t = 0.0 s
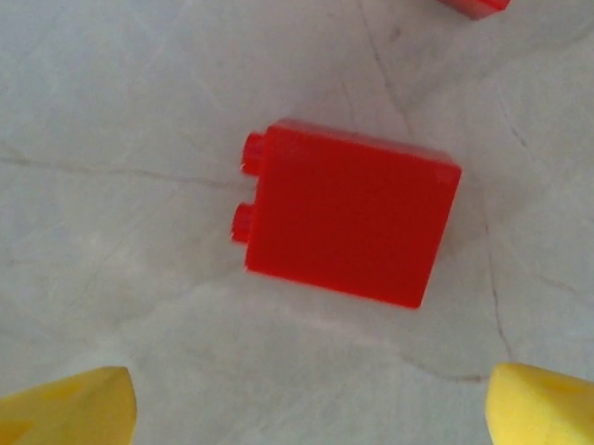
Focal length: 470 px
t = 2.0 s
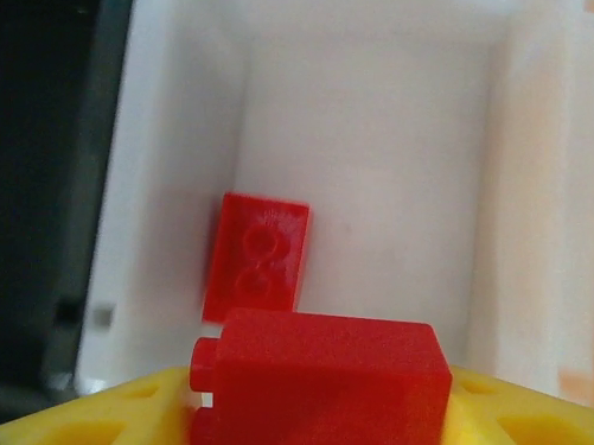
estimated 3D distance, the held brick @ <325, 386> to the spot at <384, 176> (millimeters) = 122
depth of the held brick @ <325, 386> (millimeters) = 74
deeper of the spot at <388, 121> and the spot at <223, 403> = spot at <388, 121>
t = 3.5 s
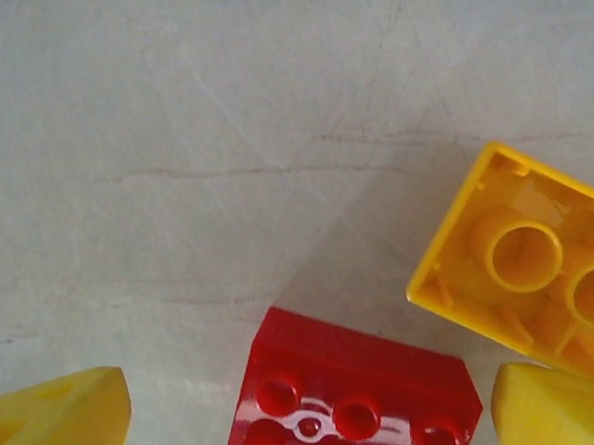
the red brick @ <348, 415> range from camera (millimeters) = 92
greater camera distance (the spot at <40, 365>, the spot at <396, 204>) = spot at <40, 365>
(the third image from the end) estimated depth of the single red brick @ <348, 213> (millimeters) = 91
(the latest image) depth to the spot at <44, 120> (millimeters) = 111
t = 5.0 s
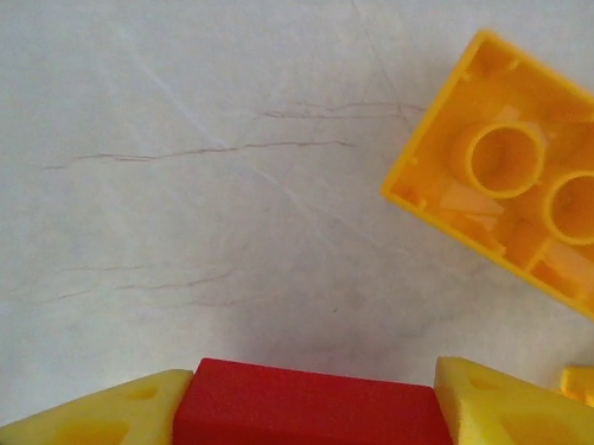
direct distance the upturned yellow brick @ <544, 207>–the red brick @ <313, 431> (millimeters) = 54
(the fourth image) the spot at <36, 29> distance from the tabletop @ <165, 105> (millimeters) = 34
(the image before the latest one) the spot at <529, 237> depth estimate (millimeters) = 88
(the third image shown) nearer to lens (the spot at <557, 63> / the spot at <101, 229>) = spot at <557, 63>
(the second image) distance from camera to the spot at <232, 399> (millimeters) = 75
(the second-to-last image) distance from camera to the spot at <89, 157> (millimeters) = 111
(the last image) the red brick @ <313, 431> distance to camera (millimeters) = 74
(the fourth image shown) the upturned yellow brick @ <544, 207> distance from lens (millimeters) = 79
